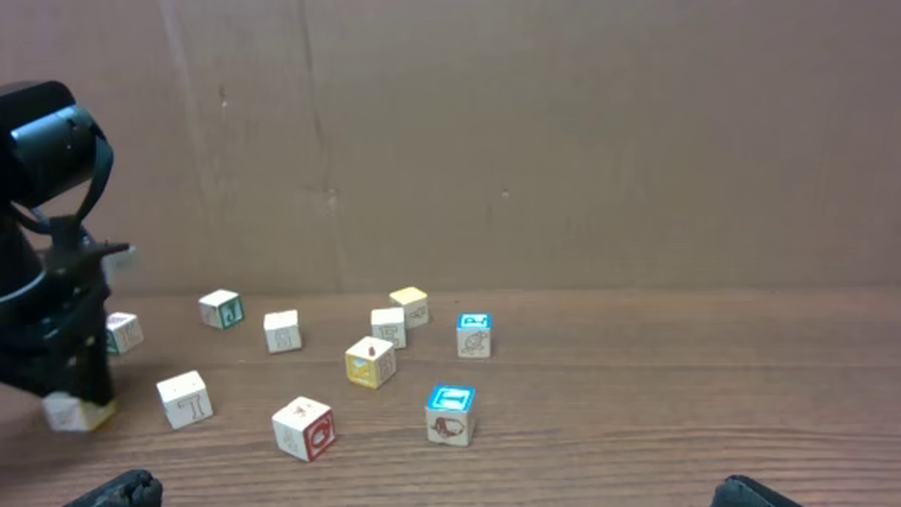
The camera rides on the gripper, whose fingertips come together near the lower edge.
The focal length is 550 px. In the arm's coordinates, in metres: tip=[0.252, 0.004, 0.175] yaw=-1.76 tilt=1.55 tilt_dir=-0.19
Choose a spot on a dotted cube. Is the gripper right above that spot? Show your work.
Dotted cube: at (186, 403)
Spot straight below the gripper: below the picture
Gap right in the picture: about -0.214 m
Gap up in the picture: about 0.277 m
Picture right, in the arm's axes = (cos(yaw), sin(yaw)) = (cos(-1.76), sin(-1.76)) = (-0.188, -0.982)
Picture up, in the arm's axes = (-sin(yaw), cos(yaw)) = (0.982, -0.188)
Move = gap right * picture right + gap up * picture up = -0.214 * (-0.188, -0.982) + 0.277 * (0.982, -0.188) = (0.312, 0.158) m
New position = tip + move = (0.252, 0.004) + (0.312, 0.158) = (0.564, 0.162) m
Distance to move = sqrt(0.312^2 + 0.158^2) = 0.350 m
Lined up (within 0.02 m)? 0.350 >= 0.02, so no
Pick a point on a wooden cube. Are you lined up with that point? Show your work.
Wooden cube: at (303, 423)
Spot straight below the gripper: below the picture
Gap right in the picture: about -0.110 m
Gap up in the picture: about 0.233 m
Picture right, in the arm's axes = (cos(yaw), sin(yaw)) = (cos(-1.76), sin(-1.76)) = (-0.188, -0.982)
Picture up, in the arm's axes = (-sin(yaw), cos(yaw)) = (0.982, -0.188)
Move = gap right * picture right + gap up * picture up = -0.110 * (-0.188, -0.982) + 0.233 * (0.982, -0.188) = (0.249, 0.064) m
New position = tip + move = (0.252, 0.004) + (0.249, 0.064) = (0.501, 0.068) m
Distance to move = sqrt(0.249^2 + 0.064^2) = 0.257 m
Lined up (within 0.02 m)? 0.257 >= 0.02, so no
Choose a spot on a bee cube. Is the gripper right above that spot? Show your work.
Bee cube: at (448, 414)
Spot straight below the gripper: below the picture
Gap right in the picture: about -0.010 m
Gap up in the picture: about 0.242 m
Picture right, in the arm's axes = (cos(yaw), sin(yaw)) = (cos(-1.76), sin(-1.76)) = (-0.188, -0.982)
Picture up, in the arm's axes = (-sin(yaw), cos(yaw)) = (0.982, -0.188)
Move = gap right * picture right + gap up * picture up = -0.010 * (-0.188, -0.982) + 0.242 * (0.982, -0.188) = (0.240, -0.036) m
New position = tip + move = (0.252, 0.004) + (0.240, -0.036) = (0.492, -0.032) m
Distance to move = sqrt(0.240^2 + (-0.036)^2) = 0.243 m
Lined up (within 0.02 m)? 0.243 >= 0.02, so no
